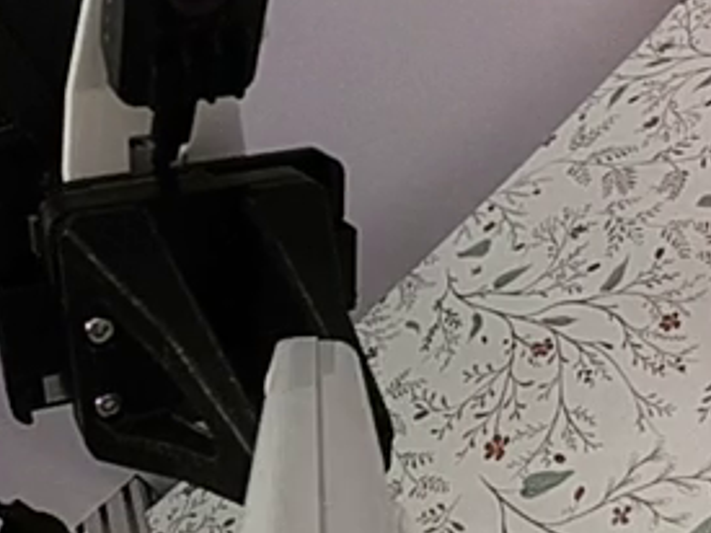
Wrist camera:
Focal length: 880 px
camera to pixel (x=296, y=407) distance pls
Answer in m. It's 0.123 metres away.
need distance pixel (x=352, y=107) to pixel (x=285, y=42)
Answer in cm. Looks like 8.1 centimetres.
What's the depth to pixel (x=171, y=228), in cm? Looks like 21.2 centimetres.
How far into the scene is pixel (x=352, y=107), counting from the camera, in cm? Pixel (x=352, y=107) sits about 73.5 centimetres away.
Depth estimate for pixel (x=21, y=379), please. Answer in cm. Its depth is about 22.3 centimetres.
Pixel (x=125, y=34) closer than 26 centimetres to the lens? yes
